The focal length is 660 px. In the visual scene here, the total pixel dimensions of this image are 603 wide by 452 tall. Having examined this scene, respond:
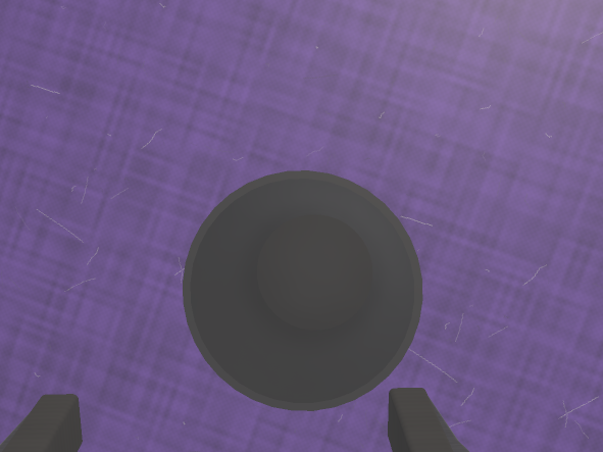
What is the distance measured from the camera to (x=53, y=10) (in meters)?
0.333

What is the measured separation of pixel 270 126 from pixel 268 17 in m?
0.053

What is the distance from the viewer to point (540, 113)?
31.4cm

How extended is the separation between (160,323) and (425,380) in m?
0.134

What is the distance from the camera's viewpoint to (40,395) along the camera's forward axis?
338mm

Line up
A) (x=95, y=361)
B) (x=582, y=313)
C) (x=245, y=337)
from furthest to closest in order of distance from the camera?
1. (x=95, y=361)
2. (x=582, y=313)
3. (x=245, y=337)

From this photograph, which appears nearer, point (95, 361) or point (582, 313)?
point (582, 313)

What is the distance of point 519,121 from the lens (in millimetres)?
315

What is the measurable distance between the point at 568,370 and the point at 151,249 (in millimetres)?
212

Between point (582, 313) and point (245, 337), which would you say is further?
point (582, 313)

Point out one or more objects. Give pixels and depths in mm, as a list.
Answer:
- cup (302, 291): 321 mm

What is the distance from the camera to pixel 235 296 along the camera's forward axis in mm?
291

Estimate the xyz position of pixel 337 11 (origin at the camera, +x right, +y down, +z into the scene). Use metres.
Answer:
(0.017, -0.104, 0.321)

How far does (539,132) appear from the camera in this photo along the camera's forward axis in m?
0.314

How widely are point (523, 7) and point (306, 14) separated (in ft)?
0.339

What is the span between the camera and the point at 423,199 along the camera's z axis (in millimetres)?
320

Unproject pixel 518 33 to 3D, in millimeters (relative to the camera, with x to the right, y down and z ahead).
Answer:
(103, -92, 314)

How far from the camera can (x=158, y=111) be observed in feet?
1.082
